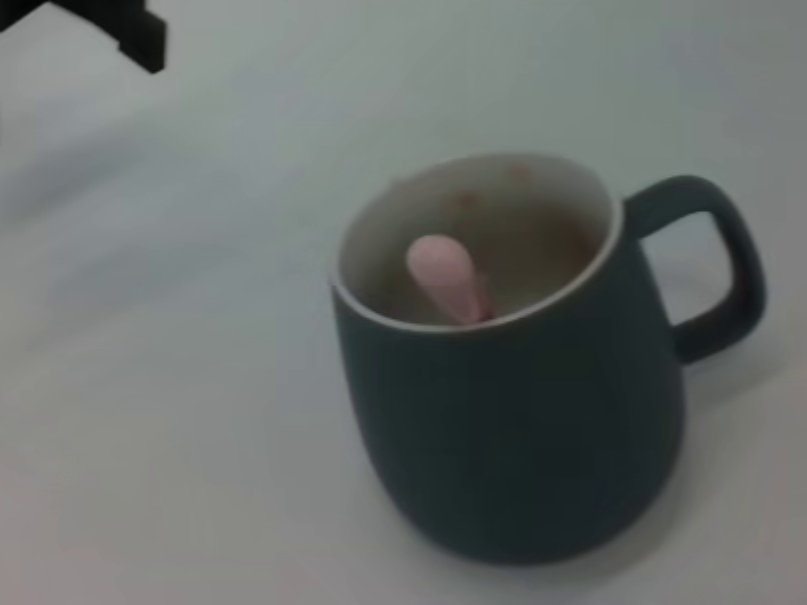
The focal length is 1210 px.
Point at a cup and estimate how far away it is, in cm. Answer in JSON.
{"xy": [534, 346], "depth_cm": 31.6}
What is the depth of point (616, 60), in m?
0.571
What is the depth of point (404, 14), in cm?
67.7
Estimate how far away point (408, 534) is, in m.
0.372
